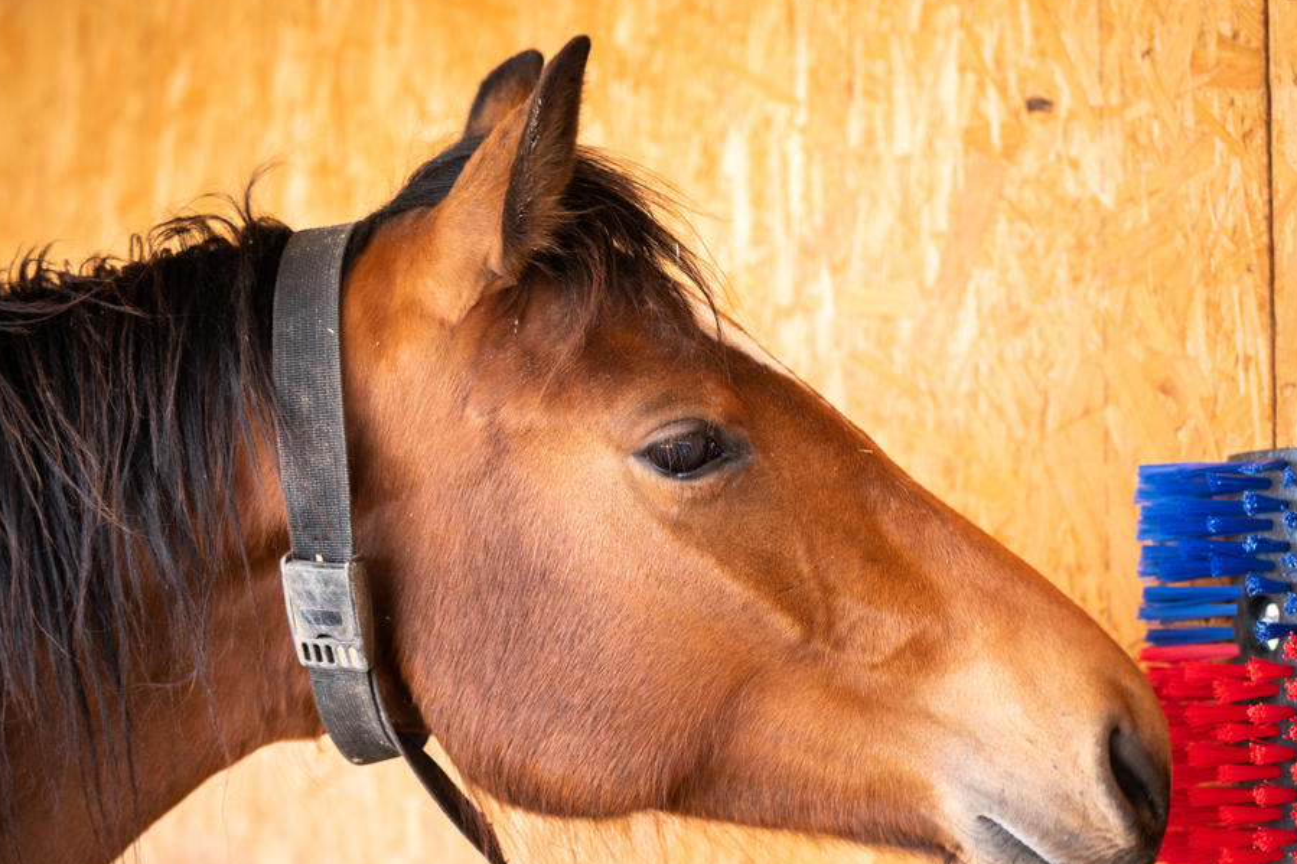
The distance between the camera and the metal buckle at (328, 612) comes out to 32 inches.
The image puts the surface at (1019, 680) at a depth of 34 inches.
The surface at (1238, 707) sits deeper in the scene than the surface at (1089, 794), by 12 inches.
